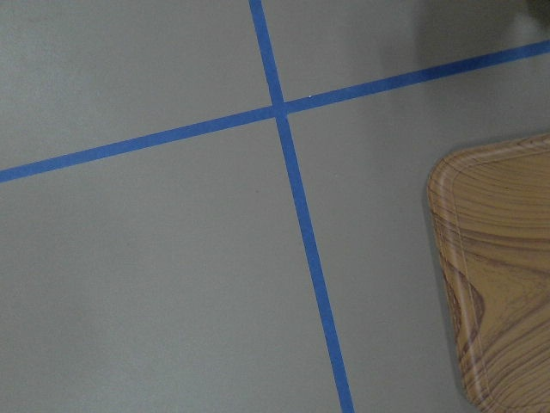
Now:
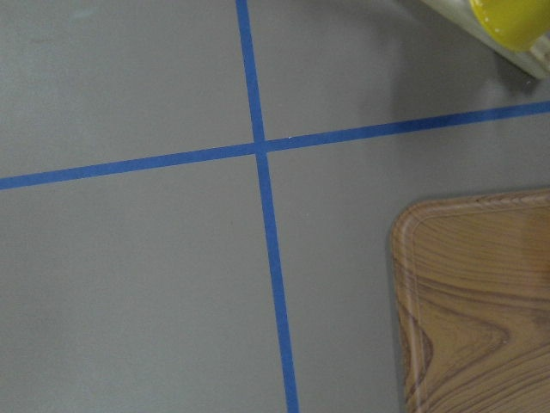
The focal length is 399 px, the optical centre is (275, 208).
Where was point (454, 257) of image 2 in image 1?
[498, 205]
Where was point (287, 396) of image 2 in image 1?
[332, 367]
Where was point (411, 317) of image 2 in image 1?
[457, 272]
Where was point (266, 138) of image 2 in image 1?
[285, 100]
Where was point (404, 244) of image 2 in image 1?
[443, 197]
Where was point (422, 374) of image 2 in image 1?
[475, 331]
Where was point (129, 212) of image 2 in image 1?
[149, 191]
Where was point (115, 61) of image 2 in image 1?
[119, 33]
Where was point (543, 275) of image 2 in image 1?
out of view
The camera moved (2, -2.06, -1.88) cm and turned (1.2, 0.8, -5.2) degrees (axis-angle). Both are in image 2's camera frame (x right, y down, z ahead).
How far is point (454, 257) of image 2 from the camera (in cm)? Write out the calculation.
Match in image 1: (498, 205)
Lens distortion: small
With the camera's turn undone = (498, 205) rotated by (-1.2, -0.8, 5.2) degrees = (490, 233)
Shift in x = 490 - 454 = 36 px
Pixels from centre = 490 - 275 = 215 px
Depth = (focal length * move right - pixels from centre * move ahead) / shift = (399 * 2 - 215 * (-1.88)) / 36 = (798 - (-404.2)) / 36 = 1202.2 / 36 = 33.4 cm
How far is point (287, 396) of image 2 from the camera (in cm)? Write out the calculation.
Match in image 1: (332, 367)
Lens distortion: small
With the camera's turn undone = (332, 367) rotated by (-1.2, -0.8, 5.2) degrees = (312, 381)
Shift in x = 312 - 287 = 25 px
Pixels from centre = 312 - 275 = 37 px
Depth = (focal length * move right - pixels from centre * move ahead) / shift = (399 * 2 - 37 * (-1.88)) / 25 = (798 - (-69.56)) / 25 = 867.56 / 25 = 34.7 cm
